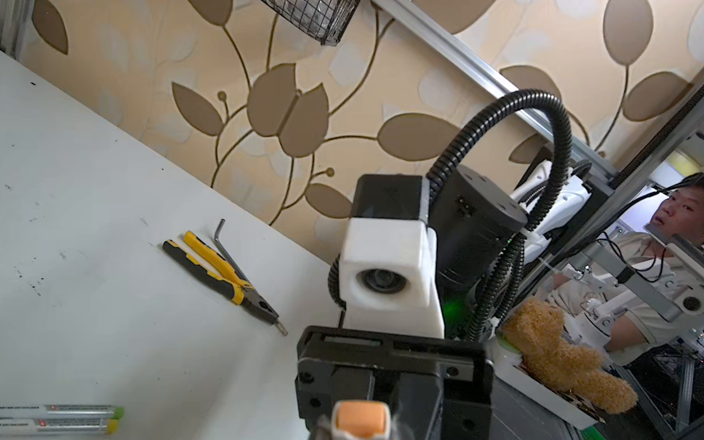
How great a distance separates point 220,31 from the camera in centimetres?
66.0

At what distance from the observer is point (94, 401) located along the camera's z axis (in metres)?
0.330

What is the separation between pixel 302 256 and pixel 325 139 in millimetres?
207

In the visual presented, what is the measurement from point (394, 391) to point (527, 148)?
1.961 ft

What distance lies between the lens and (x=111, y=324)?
39.2cm

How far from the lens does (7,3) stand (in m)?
0.653

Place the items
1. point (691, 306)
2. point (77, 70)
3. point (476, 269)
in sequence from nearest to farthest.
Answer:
point (476, 269)
point (691, 306)
point (77, 70)

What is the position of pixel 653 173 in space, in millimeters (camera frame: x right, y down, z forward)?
(521, -74, 637)

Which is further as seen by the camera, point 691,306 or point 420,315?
point 691,306

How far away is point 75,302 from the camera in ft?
1.274

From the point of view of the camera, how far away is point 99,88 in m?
0.720

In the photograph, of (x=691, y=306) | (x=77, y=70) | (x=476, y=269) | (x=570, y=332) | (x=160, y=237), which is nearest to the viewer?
(x=476, y=269)

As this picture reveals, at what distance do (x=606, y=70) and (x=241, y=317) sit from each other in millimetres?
659

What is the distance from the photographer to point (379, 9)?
617 millimetres

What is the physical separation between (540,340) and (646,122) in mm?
409

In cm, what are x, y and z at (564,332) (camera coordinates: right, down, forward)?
(63.2, 31.4, 108.6)

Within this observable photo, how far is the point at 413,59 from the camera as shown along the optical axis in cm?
63.6

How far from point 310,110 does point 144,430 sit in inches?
20.30

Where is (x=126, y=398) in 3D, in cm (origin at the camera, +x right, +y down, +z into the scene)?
(-20.7, 15.4, 34.6)

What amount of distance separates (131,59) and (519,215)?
72.9 cm

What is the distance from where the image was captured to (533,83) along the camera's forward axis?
2.031 feet

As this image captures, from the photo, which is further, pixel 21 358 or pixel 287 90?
pixel 287 90

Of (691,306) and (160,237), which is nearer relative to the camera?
(160,237)
